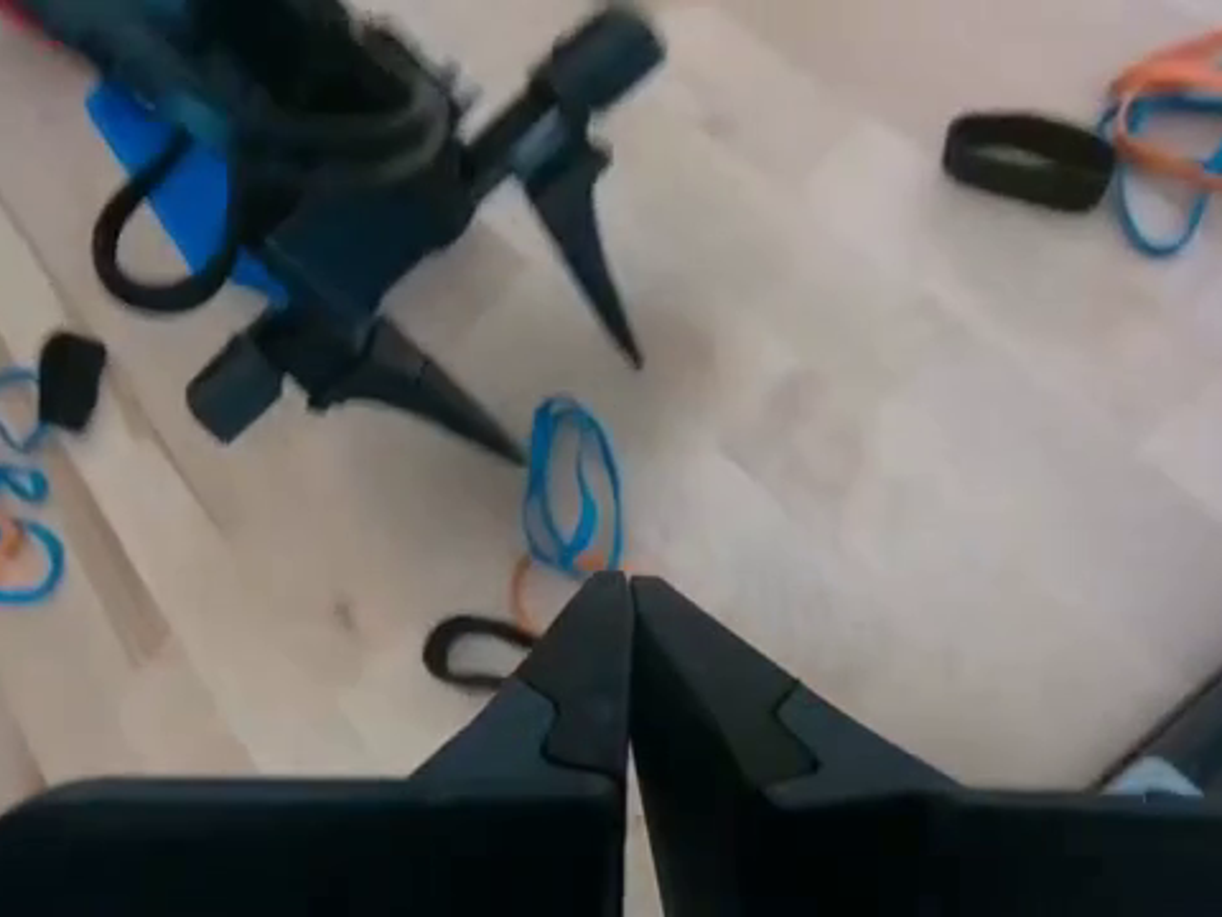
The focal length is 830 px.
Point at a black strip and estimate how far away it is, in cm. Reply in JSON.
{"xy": [1024, 156], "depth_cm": 29.4}
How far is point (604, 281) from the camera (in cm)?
27.2
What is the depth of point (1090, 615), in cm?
26.8
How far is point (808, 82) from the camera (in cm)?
34.9
